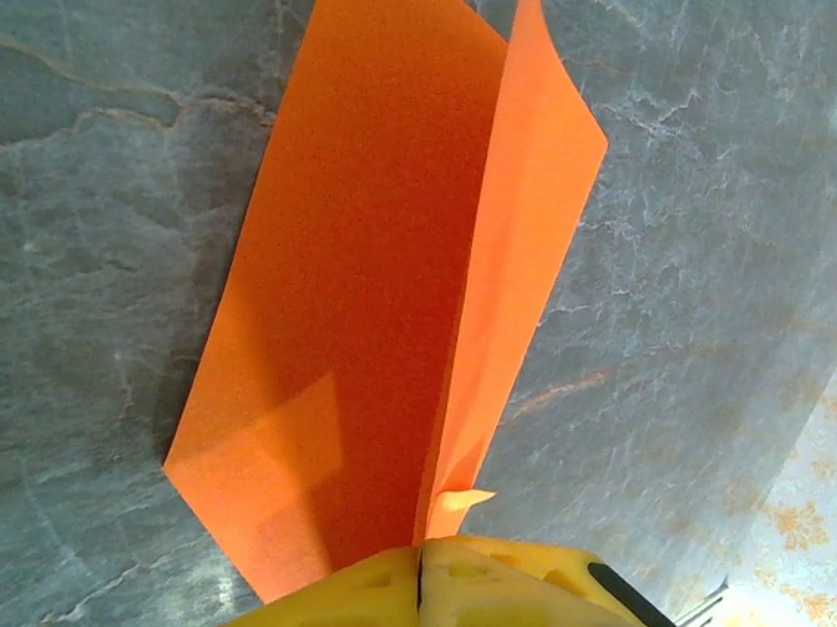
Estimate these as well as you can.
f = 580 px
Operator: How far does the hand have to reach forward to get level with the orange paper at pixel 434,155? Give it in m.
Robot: around 0.051 meters
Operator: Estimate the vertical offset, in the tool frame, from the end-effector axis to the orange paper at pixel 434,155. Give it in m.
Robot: 0.058 meters up
